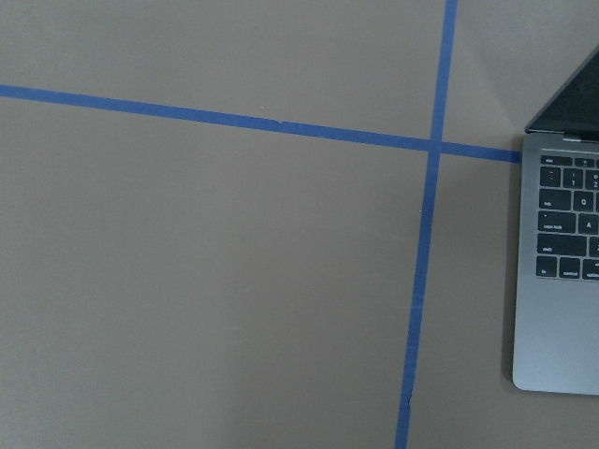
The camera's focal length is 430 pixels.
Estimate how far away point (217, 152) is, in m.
0.37
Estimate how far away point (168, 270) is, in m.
0.37
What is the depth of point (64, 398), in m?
0.36
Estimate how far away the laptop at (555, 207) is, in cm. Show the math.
Actual size ≈ 24.0 cm
Edges: (555, 94), (555, 391)
Apparent size = 391 − 94 = 297 px
Depth = focal length × actual size ÷ apparent size = 430 × 24.0 ÷ 297 = 34.7 cm
